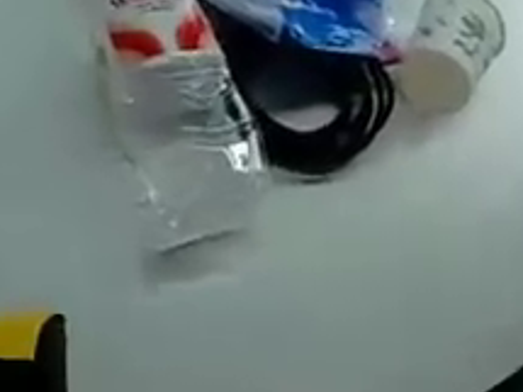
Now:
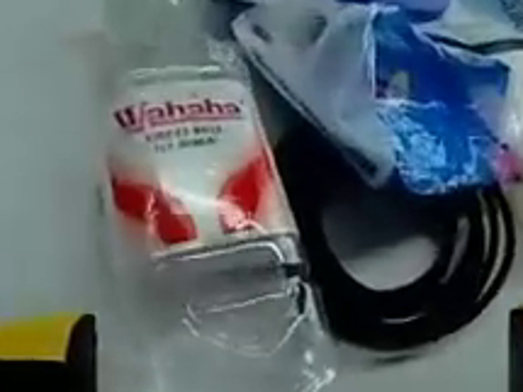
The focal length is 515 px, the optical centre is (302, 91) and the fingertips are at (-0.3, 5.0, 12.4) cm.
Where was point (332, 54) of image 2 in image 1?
out of view
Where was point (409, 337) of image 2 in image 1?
[323, 165]
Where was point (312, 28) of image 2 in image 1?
out of view
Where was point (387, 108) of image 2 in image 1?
[283, 3]
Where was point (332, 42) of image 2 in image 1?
out of view
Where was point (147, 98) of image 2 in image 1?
out of view
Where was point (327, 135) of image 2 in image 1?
[240, 16]
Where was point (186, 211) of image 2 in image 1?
[162, 44]
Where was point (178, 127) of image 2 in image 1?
[150, 1]
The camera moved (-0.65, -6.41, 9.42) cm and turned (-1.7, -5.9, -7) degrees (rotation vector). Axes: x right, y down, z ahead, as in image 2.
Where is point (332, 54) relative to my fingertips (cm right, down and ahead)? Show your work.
In image 1: out of view, so can't triangulate
Depth ≈ 18.0 cm
Right of the camera = (x - centre x) × depth / focal length = (332 - 302) × 18.0 / 515 = 1.0 cm
Down from the camera = (y - centre y) × depth / focal length = (54 - 91) × 18.0 / 515 = -1.3 cm
From the fingertips = (right, down, depth) - fingertips = (1.0, -1.3, 18.0) - (-0.3, 5.0, 12.4) = (1.3, -6.3, 5.6) cm
Would the fingertips close on that exact spot? no
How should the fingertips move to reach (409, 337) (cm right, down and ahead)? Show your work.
In image 1: (323, 165)
Lens distortion: too large to triangulate
Depth ≈ 18.1 cm
Right of the camera ≈ 4.2 cm
Down from the camera ≈ 9.5 cm
From the fingertips = (right, down, depth) - fingertips = (4.2, 9.5, 18.1) - (-0.3, 5.0, 12.4) = (4.5, 4.5, 5.7) cm
Would the fingertips close on that exact spot? no
